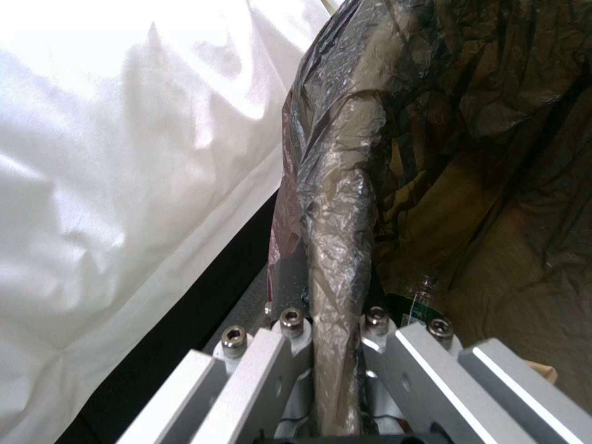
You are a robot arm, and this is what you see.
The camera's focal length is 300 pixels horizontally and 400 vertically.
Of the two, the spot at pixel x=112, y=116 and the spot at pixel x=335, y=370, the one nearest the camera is the spot at pixel x=335, y=370.
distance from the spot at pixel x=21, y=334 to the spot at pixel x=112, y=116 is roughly eleven centimetres
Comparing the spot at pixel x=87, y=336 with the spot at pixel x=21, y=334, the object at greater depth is the spot at pixel x=87, y=336.
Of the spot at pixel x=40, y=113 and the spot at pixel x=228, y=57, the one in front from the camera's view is the spot at pixel x=40, y=113.
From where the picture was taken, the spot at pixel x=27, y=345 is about seventeen centimetres away.
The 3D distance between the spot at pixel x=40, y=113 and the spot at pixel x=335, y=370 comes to nineteen centimetres.
